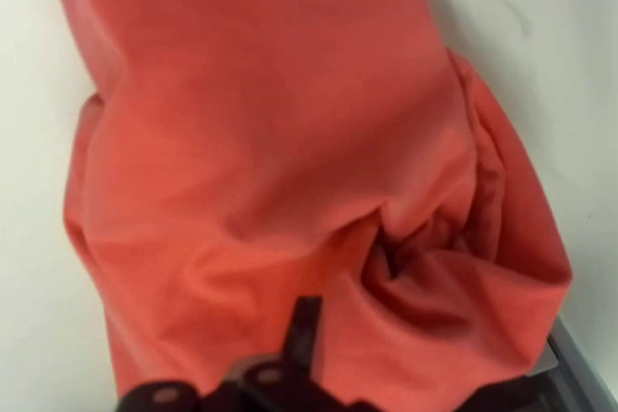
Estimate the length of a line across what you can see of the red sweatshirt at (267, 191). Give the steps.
Real size ≈ 17.2 cm
Edge pixels: (66, 191), (543, 191)
Size in the image = 543 - 66 = 477 px
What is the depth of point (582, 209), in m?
0.310
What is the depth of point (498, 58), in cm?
24.3
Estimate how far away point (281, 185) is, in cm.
18.9
